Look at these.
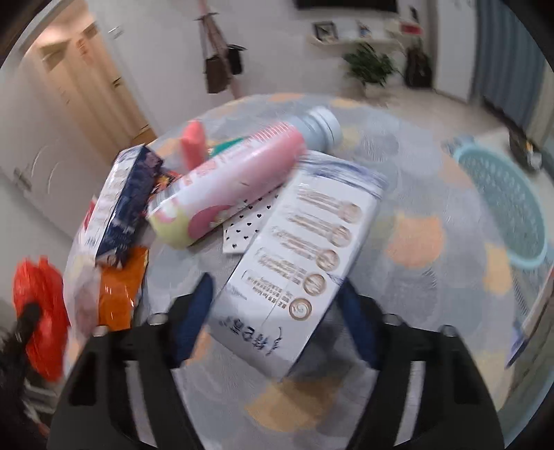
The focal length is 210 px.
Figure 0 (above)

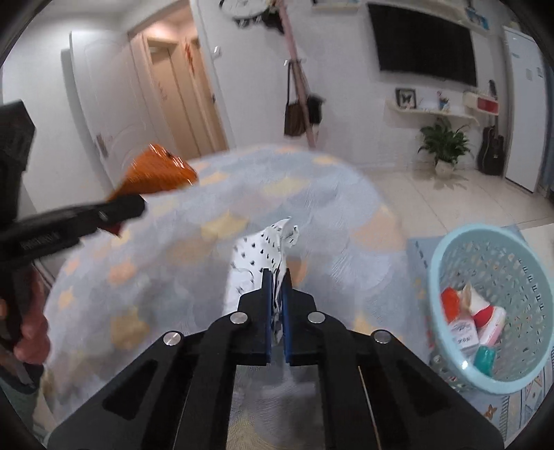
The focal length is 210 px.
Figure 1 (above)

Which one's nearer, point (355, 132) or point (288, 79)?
Point (288, 79).

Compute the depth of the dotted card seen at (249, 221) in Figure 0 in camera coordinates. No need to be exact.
18 cm.

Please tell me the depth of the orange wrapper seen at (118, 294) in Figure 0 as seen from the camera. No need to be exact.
16 cm.

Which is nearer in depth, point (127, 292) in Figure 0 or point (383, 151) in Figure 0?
Point (127, 292) in Figure 0.

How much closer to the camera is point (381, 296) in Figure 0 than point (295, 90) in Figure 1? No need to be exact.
120 cm.

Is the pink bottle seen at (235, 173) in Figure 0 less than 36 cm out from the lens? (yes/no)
Yes.

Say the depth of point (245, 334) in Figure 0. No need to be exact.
9 cm.

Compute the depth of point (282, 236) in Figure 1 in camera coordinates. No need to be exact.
15 cm.

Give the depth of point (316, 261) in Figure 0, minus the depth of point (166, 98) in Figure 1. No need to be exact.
-224 cm.

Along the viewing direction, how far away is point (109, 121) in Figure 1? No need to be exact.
114 cm.

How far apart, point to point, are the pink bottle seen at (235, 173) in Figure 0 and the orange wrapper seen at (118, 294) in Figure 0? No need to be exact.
16 cm.

